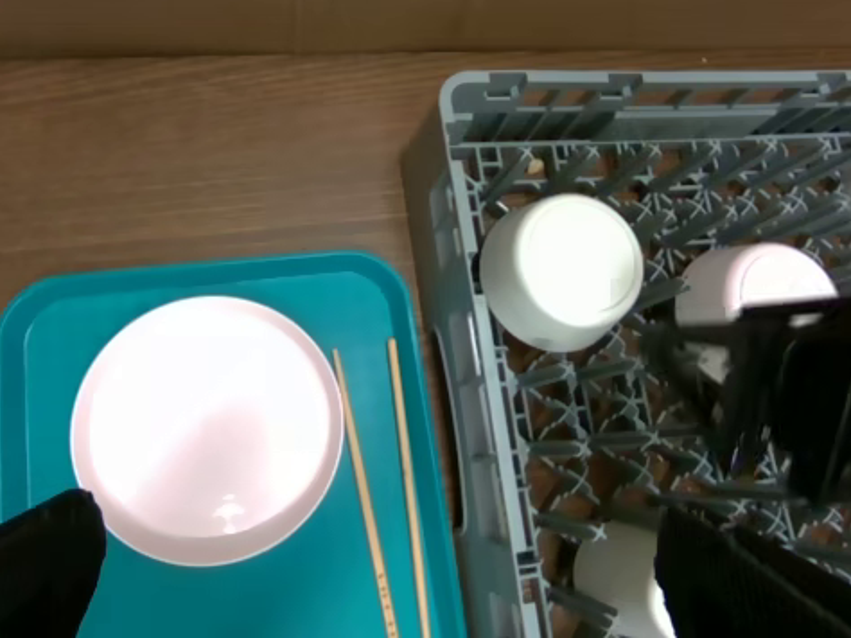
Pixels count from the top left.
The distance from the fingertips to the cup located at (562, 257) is 13.3 in.
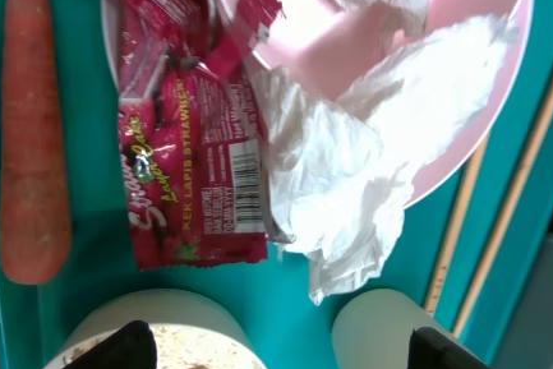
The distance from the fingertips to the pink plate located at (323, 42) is 5.5 in.
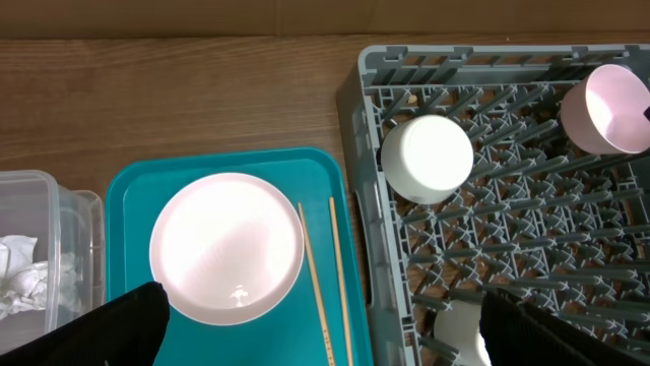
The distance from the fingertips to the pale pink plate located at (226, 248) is 14.1 in.
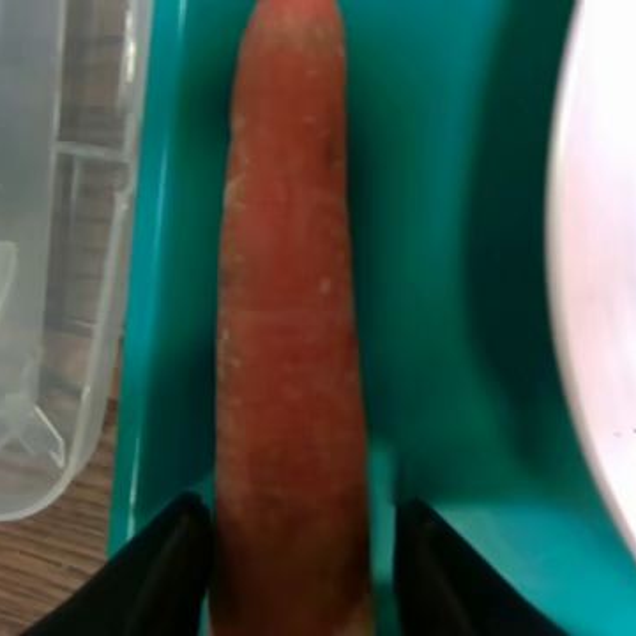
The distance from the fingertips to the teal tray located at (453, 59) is 3.0 in.
